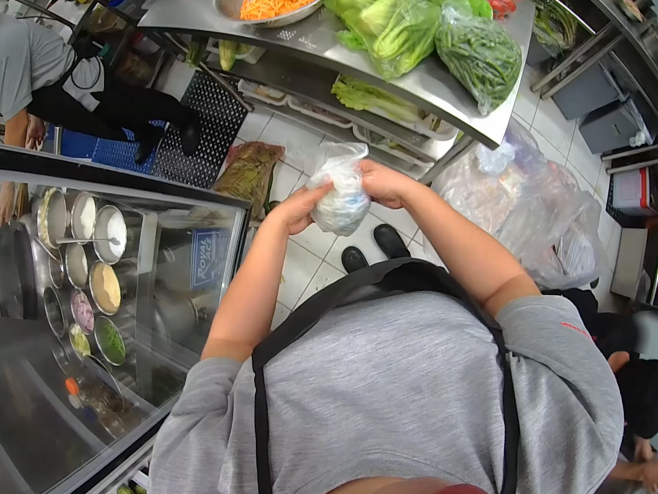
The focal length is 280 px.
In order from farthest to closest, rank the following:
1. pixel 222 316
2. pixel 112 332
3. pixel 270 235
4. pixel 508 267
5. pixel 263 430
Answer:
1. pixel 112 332
2. pixel 270 235
3. pixel 222 316
4. pixel 508 267
5. pixel 263 430

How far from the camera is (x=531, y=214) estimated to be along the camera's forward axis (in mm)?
999

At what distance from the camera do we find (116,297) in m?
0.51

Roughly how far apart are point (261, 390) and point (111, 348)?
613 millimetres

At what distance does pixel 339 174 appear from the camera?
1.246ft

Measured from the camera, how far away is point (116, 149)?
1.44m

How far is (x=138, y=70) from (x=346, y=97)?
1324mm

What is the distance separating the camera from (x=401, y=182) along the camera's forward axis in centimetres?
36.4

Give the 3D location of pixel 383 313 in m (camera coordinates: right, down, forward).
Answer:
(0.044, 0.053, 0.216)

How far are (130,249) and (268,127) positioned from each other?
1.05 metres

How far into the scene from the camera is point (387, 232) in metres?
1.24

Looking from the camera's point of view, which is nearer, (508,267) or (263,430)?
(263,430)

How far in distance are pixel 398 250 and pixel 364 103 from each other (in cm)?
74.3

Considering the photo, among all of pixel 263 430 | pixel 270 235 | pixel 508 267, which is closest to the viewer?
pixel 263 430

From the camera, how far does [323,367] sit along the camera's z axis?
201 millimetres

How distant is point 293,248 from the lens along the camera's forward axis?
1.34m

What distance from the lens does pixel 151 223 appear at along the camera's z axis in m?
0.50

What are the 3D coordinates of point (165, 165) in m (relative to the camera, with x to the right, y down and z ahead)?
(-0.969, -0.483, 1.395)

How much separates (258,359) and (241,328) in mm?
130

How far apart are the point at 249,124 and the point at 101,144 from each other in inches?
51.58

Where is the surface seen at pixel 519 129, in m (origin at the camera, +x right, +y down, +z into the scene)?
(0.771, -0.464, 0.847)

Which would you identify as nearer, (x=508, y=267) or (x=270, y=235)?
(x=508, y=267)
